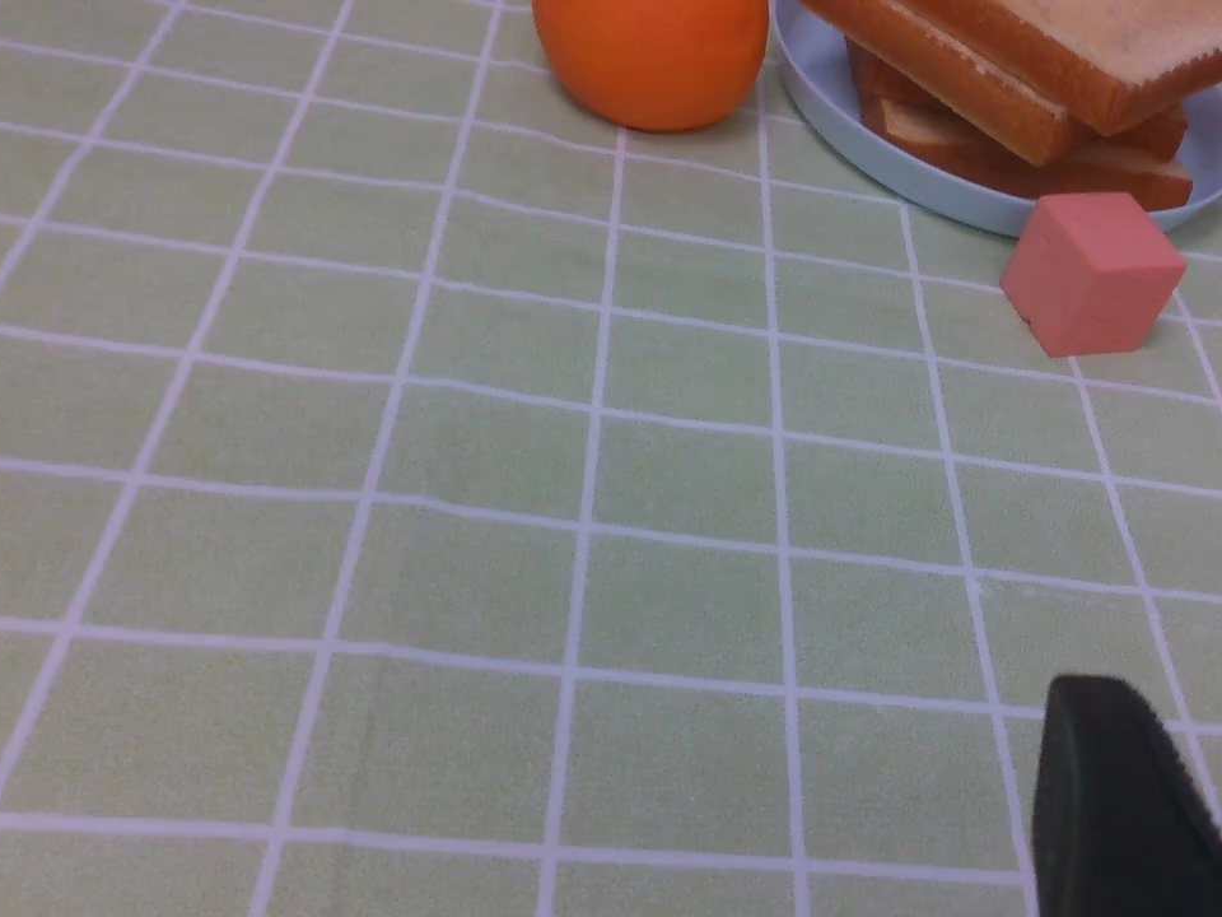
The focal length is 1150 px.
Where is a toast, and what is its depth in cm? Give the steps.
Pixel: (1106, 167)
Edges: (874, 131), (1190, 194)
Span in pixels = sqrt((1190 - 874)^2 + (194 - 131)^2) = 322 px
Physical span: about 11.7 cm
Depth = focal length * physical span / span in pixels = 1150 * 11.7 / 322 = 41.8 cm
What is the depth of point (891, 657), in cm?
25.7
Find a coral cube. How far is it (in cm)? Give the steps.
Pixel: (1095, 269)
Edges: (1044, 350), (1134, 198)
Span in pixels = sqrt((1134 - 1044)^2 + (350 - 198)^2) = 177 px
Physical span: about 5.4 cm
Depth = focal length * physical span / span in pixels = 1150 * 5.4 / 177 = 35.1 cm
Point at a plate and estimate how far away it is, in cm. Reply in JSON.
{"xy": [975, 205], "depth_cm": 37.8}
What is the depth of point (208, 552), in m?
0.232
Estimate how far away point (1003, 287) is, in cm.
36.5
